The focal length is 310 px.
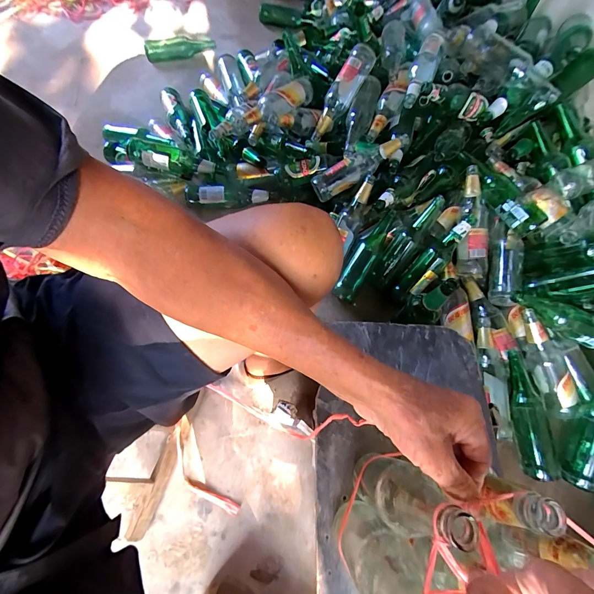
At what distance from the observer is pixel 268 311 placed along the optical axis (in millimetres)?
237

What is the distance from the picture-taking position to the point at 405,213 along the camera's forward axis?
85.2 cm

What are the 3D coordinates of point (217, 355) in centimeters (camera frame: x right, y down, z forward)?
(-8.8, 6.6, 34.2)

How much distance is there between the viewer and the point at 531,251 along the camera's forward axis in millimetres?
780

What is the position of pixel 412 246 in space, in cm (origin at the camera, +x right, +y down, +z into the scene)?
(30.0, -13.2, 79.2)

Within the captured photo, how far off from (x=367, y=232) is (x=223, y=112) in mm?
645

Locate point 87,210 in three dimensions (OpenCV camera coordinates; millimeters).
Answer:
(-141, -58, 206)

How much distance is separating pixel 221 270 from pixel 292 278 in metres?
0.07

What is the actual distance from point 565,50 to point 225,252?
43.26 inches

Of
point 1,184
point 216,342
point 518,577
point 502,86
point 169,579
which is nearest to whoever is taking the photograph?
point 1,184

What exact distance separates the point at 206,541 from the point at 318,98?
1248mm

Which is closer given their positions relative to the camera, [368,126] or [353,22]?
[368,126]

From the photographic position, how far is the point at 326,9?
126.1 centimetres

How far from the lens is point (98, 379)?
324 mm

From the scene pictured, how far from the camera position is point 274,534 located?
24.63 inches

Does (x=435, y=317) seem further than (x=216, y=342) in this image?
Yes

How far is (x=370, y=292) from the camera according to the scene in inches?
32.33

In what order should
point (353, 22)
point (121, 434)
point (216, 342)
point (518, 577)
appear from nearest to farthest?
1. point (518, 577)
2. point (216, 342)
3. point (121, 434)
4. point (353, 22)

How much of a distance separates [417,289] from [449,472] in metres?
0.60

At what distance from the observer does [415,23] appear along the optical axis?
1.00 m

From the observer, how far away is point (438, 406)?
0.25m

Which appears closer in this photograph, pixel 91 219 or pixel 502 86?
pixel 91 219

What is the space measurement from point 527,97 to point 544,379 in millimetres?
704
